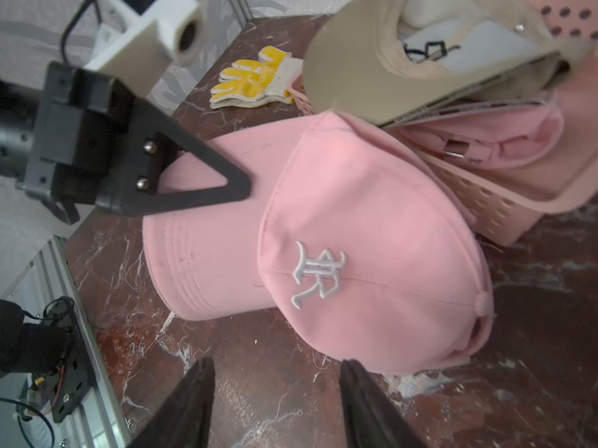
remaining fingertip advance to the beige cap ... 9 inches
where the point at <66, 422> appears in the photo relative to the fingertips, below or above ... below
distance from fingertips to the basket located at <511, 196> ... 7 inches
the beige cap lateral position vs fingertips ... 3 inches right
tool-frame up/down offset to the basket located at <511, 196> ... 1 inch up
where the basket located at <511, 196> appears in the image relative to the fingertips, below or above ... above
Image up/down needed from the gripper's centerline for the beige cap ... up
